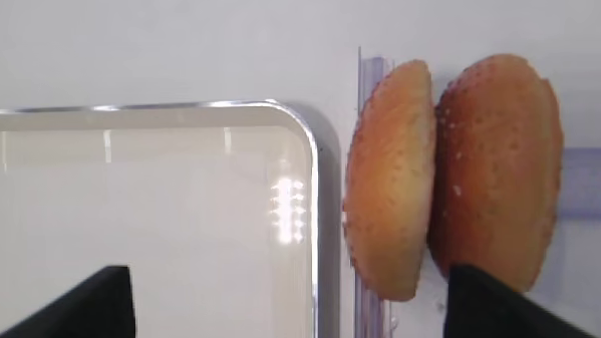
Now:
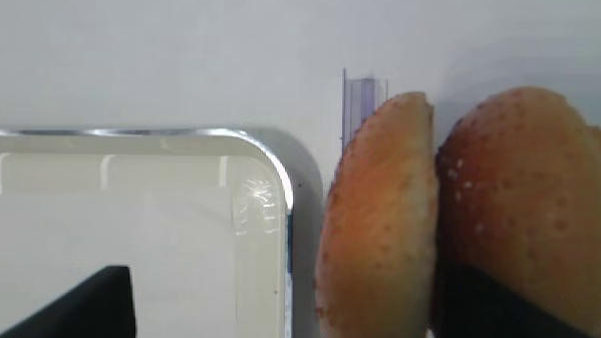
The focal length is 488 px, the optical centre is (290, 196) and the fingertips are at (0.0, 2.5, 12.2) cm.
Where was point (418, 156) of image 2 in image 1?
[422, 102]
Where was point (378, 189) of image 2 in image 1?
[392, 126]
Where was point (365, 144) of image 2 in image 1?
[381, 97]
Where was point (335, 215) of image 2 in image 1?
[359, 149]
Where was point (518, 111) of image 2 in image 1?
[490, 69]
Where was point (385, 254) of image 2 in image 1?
[398, 170]
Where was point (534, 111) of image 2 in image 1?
[501, 68]
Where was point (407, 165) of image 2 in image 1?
[414, 108]
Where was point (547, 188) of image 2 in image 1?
[506, 120]
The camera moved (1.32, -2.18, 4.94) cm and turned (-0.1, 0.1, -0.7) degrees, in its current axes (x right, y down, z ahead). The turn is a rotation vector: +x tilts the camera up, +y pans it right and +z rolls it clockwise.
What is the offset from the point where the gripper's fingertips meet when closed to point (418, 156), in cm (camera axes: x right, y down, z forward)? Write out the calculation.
Match in image 1: (422, 102)
Lens distortion: small
Without the rotation = (422, 102) rotated by (0.1, -0.1, 0.7) degrees = (422, 103)
Parallax in y = 103 - 156 = -53 px
Pixels from centre = 103 - 196 = -93 px
Depth = (focal length × move down - pixels from centre × move ahead) / parallax = (488 × (-2.18) - (-93) × 4.94) / (-53) = (-1063.84 - (-459.42)) / (-53) = -604.42 / (-53) = 11.4 cm
Right of the camera = (x - centre x) × depth / focal length = (418 - 290) × 11.4 / 488 = 3.0 cm
Down from the camera = (y - centre y) × depth / focal length = (156 - 196) × 11.4 / 488 = -0.9 cm
From the fingertips = (right, down, depth) - fingertips = (3.0, -0.9, 11.4) - (0.0, 2.5, 12.2) = (3.0, -3.4, -0.8) cm
Between the fingers? no
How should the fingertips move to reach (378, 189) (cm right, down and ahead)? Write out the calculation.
Match in image 1: (392, 126)
Lens distortion: small
Without the rotation = (392, 126) rotated by (0.1, -0.1, 0.7) degrees = (392, 126)
Parallax in y = 126 - 189 = -63 px
Pixels from centre = 126 - 196 = -70 px
Depth = (focal length × move down - pixels from centre × move ahead) / parallax = (488 × (-2.18) - (-70) × 4.94) / (-63) = (-1063.84 - (-345.8)) / (-63) = -718.04 / (-63) = 11.4 cm
Right of the camera = (x - centre x) × depth / focal length = (378 - 290) × 11.4 / 488 = 2.1 cm
Down from the camera = (y - centre y) × depth / focal length = (189 - 196) × 11.4 / 488 = -0.2 cm
From the fingertips = (right, down, depth) - fingertips = (2.1, -0.2, 11.4) - (0.0, 2.5, 12.2) = (2.1, -2.7, -0.8) cm
Between the fingers? no
